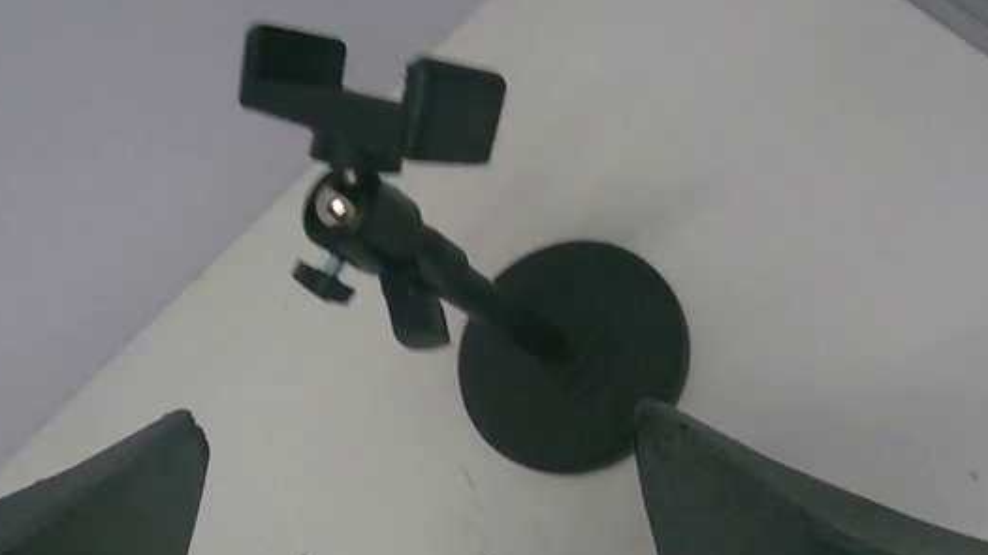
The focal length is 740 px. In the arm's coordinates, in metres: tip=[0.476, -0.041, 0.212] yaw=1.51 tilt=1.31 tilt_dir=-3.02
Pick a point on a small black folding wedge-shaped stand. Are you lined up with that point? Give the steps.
Small black folding wedge-shaped stand: at (576, 335)
Going straight down, the gripper lands at: (687, 521)
Gap right in the image ≈ -0.035 m
Gap up in the image ≈ 0.084 m
Image right, in the arm's axes = (cos(yaw), sin(yaw)) = (cos(1.51), sin(1.51)) = (0.061, 0.998)
Image up, in the arm's axes = (-sin(yaw), cos(yaw)) = (-0.998, 0.061)
Move = gap right × image right + gap up × image up = -0.035 × (0.061, 0.998) + 0.084 × (-0.998, 0.061) = (-0.086, -0.030) m
Target = tip + move = (0.476, -0.041) + (-0.086, -0.030) = (0.390, -0.071) m
Length of the move = √((-0.086)² + (-0.030)²) = 0.091 m
Lined up (within 0.02 m)? 0.091 ≥ 0.02, so no
